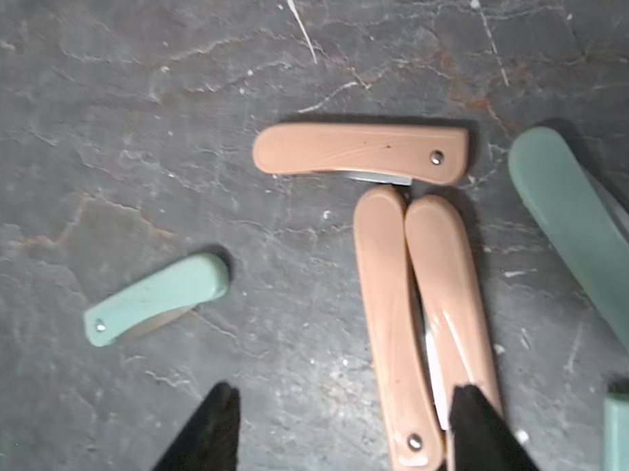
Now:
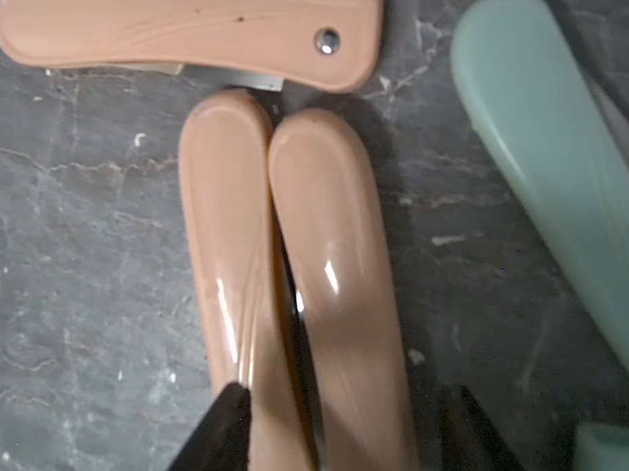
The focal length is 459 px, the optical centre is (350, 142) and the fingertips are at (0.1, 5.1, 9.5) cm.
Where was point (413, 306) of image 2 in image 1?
[495, 316]
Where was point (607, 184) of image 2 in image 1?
[606, 237]
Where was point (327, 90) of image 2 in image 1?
[437, 184]
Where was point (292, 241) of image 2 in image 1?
[420, 271]
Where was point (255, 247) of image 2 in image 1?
[398, 275]
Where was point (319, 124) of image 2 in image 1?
[433, 204]
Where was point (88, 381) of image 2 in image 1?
[292, 364]
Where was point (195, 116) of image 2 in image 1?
[363, 200]
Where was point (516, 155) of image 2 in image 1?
[550, 221]
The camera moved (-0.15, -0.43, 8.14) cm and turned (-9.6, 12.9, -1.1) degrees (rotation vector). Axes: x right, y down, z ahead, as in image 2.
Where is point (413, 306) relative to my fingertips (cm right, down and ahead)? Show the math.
Same point in image 1: (495, 316)
Lens distortion: small, but non-square pixels can throw off triangulation
Estimated depth ≈ 10.5 cm
Right of the camera ≈ 1.5 cm
Down from the camera ≈ 3.5 cm
Offset = (right, down, depth) - fingertips = (1.5, 3.5, 10.5) - (0.1, 5.1, 9.5) = (1.4, -1.6, 1.0) cm
Between the fingers? no
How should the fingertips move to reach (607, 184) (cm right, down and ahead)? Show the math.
Same point in image 1: (606, 237)
Lens distortion: small
Corrected for the turn = (606, 237) rotated by (9.6, -12.9, 1.1) degrees = (479, 157)
Parallax in x = 479 - 607 = -128 px
Pixels from centre = 479 - 350 = 129 px
Depth = (focal length · move right - pixels from centre · move ahead) / parallax = (459 · (-0.15) - 129 · 8.14) / (-128) = (-68.85 - 1050.06) / (-128) = -1118.91 / (-128) = 8.7 cm
Right of the camera = (x - centre x) · depth / focal length = (607 - 350) · 8.7 / 459 = 4.9 cm
Down from the camera = (y - centre y) · depth / focal length = (184 - 142) · 8.7 / 459 = 0.8 cm
Offset = (right, down, depth) - fingertips = (4.9, 0.8, 8.7) - (0.1, 5.1, 9.5) = (4.8, -4.3, -0.8) cm
Between the fingers? no
